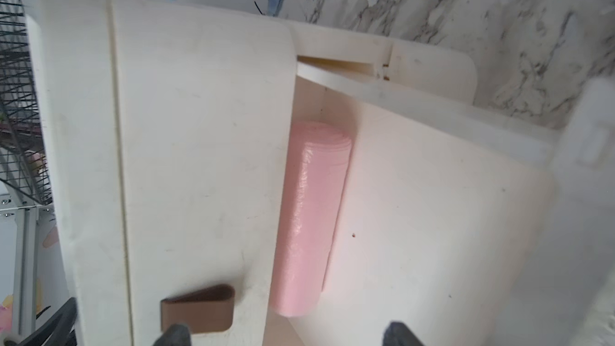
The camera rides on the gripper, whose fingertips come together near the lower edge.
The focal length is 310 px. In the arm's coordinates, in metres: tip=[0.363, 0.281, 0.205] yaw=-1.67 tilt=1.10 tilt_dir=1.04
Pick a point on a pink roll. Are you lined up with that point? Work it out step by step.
Pink roll: pixel (318, 150)
Where the gripper would land, going straight down: (479, 271)
Offset right in the image ≈ -0.076 m
Offset up in the image ≈ 0.053 m
Image right, in the arm's axes = (cos(yaw), sin(yaw)) = (cos(-1.67), sin(-1.67)) = (-0.099, -0.995)
Image up, in the arm's axes = (-sin(yaw), cos(yaw)) = (0.995, -0.099)
Move = offset right × image right + offset up × image up = -0.076 × (-0.099, -0.995) + 0.053 × (0.995, -0.099) = (0.060, 0.070) m
Goal = tip + move = (0.363, 0.281) + (0.060, 0.070) = (0.423, 0.351) m
Length of the move = √(0.060² + 0.070²) = 0.092 m
Lined up (within 0.02 m)? 0.092 ≥ 0.02, so no
